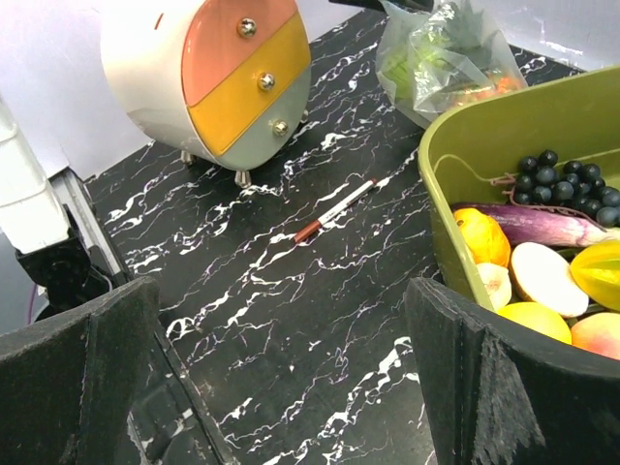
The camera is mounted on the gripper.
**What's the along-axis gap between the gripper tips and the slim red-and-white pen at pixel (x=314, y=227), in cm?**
28.0 cm

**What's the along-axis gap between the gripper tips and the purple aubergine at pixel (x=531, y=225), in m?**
0.191 m

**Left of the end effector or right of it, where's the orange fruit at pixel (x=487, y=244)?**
right

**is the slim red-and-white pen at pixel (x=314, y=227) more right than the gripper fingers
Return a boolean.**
true

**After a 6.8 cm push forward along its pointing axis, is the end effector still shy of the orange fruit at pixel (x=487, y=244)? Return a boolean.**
true

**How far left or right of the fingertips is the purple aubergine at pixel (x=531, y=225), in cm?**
24.0 cm right

